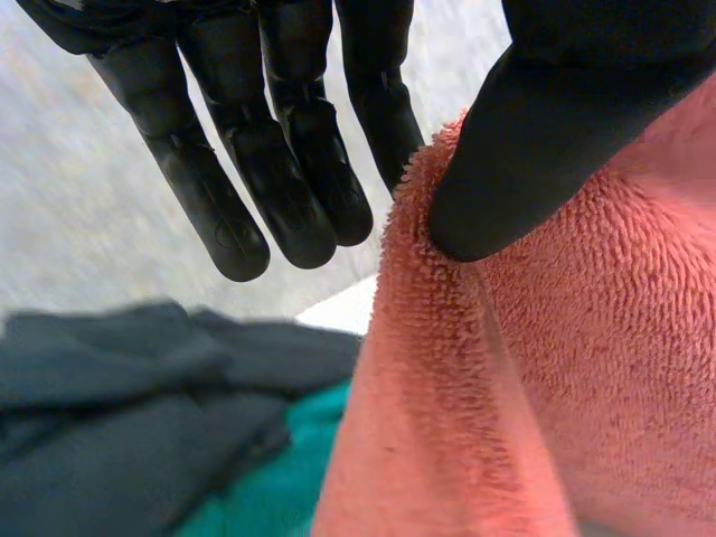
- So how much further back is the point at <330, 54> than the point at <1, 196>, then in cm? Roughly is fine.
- Around 14 cm.
